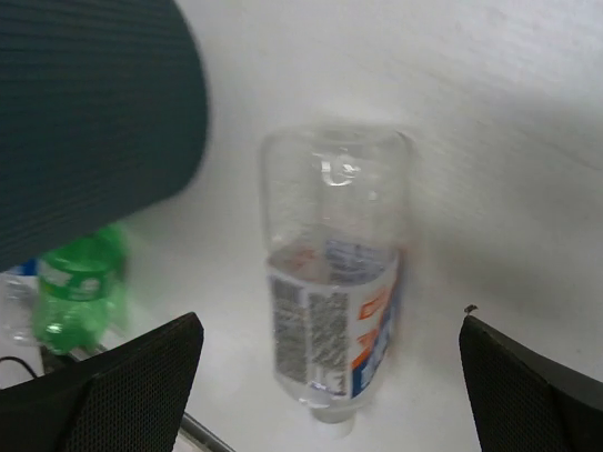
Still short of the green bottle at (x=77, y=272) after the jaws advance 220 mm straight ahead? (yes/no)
No
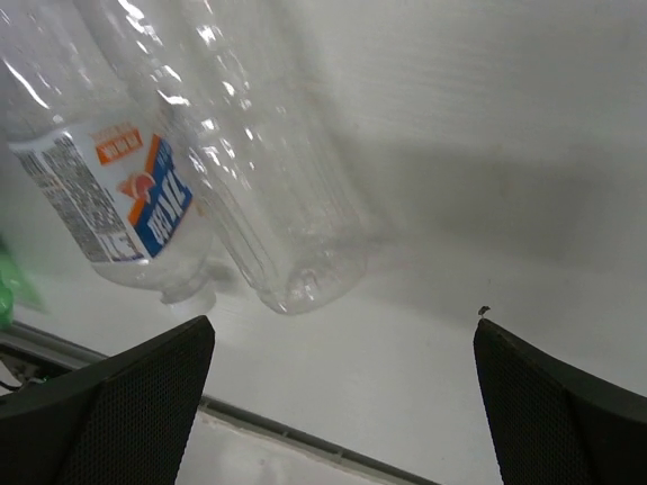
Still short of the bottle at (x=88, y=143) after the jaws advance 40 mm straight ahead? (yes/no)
Yes
